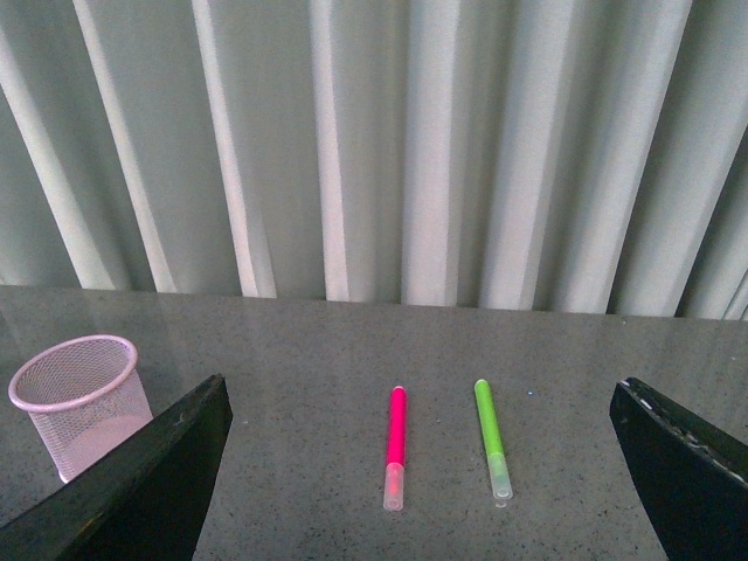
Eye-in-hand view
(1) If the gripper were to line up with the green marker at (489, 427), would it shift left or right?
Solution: Right
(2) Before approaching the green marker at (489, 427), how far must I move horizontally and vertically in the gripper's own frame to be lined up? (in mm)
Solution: Right by 99 mm, then down by 264 mm
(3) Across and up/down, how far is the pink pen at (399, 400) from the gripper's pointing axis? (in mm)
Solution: Right by 16 mm, then down by 265 mm
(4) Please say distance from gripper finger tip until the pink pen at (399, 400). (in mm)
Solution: 381 mm
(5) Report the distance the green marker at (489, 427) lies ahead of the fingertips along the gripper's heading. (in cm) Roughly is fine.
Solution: 24 cm
